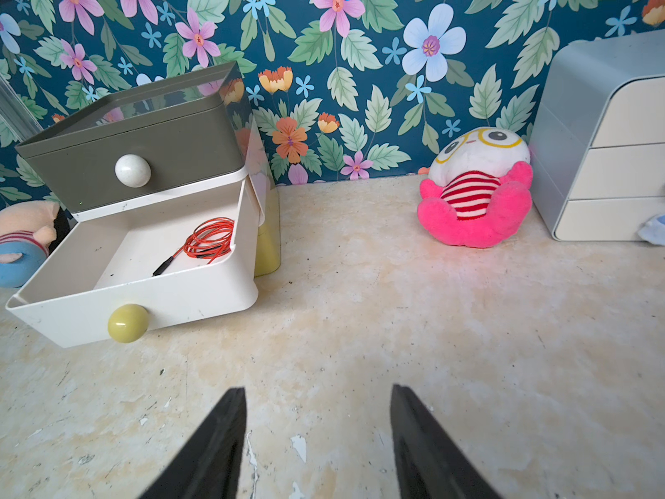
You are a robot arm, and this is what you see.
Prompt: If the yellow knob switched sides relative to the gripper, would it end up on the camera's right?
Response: yes

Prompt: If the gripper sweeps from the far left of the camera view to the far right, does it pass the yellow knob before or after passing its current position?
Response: before

